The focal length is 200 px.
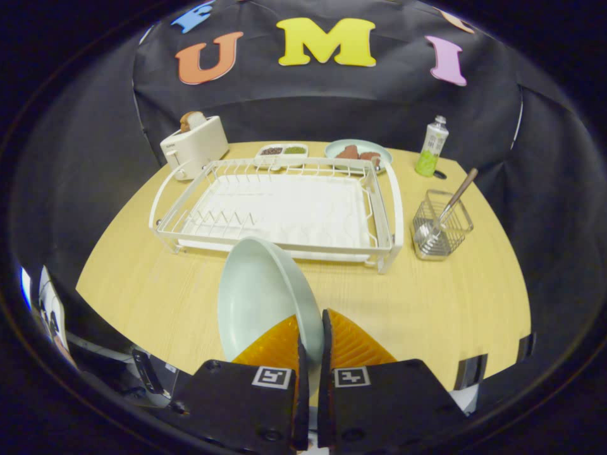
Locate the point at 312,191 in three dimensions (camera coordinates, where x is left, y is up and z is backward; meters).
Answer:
(-0.020, 0.095, -0.459)

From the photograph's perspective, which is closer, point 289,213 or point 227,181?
point 289,213

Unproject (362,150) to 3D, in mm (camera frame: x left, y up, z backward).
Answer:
(-196, 301, -625)

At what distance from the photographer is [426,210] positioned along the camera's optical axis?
30.8 centimetres

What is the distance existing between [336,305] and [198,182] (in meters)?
0.394

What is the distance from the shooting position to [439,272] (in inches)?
11.72

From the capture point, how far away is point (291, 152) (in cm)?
62.0

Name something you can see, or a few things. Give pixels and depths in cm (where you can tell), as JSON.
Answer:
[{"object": "wooden table", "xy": [159, 297], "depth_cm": 27.7}, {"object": "green bottle", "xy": [432, 146], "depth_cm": 43.2}, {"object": "white toaster", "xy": [195, 146], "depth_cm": 45.0}, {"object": "spoon", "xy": [451, 205], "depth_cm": 28.2}, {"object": "white wire dish rack", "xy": [279, 208]}, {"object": "small wire basket", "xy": [442, 231]}]

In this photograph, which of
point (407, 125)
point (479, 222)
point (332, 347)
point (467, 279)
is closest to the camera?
point (332, 347)

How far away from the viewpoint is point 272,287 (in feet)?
0.659

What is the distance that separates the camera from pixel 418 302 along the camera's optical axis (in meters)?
0.260

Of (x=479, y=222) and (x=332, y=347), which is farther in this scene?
(x=479, y=222)

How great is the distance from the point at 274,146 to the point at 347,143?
0.256m

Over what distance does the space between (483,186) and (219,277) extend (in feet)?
3.931

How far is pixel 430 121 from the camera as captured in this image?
22.77 inches

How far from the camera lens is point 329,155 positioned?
1.924 ft

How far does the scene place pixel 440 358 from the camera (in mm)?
179

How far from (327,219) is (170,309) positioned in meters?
0.351
